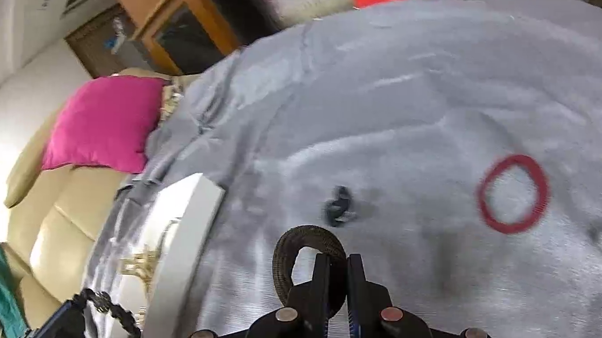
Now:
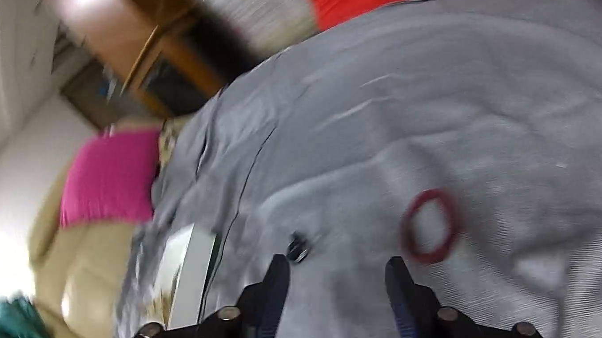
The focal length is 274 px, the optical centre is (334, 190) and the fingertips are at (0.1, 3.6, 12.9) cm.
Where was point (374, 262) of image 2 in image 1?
[440, 229]
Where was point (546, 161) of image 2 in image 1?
out of view
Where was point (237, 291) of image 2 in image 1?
[246, 255]
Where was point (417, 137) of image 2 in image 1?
[480, 109]
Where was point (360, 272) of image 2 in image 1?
[423, 239]
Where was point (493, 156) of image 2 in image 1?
[562, 140]
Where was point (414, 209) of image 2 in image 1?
[494, 173]
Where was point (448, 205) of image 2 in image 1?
[536, 173]
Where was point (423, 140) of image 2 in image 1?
[488, 112]
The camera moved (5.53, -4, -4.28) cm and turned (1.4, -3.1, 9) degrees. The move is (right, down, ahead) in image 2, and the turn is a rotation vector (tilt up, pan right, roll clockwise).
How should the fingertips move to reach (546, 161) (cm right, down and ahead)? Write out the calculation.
Same point in image 1: out of view, so can't triangulate
Depth ≈ 17.1 cm
Right of the camera ≈ 17.1 cm
Down from the camera ≈ -2.3 cm
Offset = (right, down, depth) − fingertips = (17.1, -2.3, 17.1) − (0.1, 3.6, 12.9) = (17.0, -5.9, 4.2) cm
Between the fingers? no
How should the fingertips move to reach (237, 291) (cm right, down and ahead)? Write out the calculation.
Same point in image 1: (246, 255)
Lens distortion: too large to triangulate
Depth ≈ 30.4 cm
Right of the camera ≈ -11.9 cm
Down from the camera ≈ 12.4 cm
Offset = (right, down, depth) − fingertips = (-11.9, 12.4, 30.4) − (0.1, 3.6, 12.9) = (-12.0, 8.8, 17.5) cm
Between the fingers? no
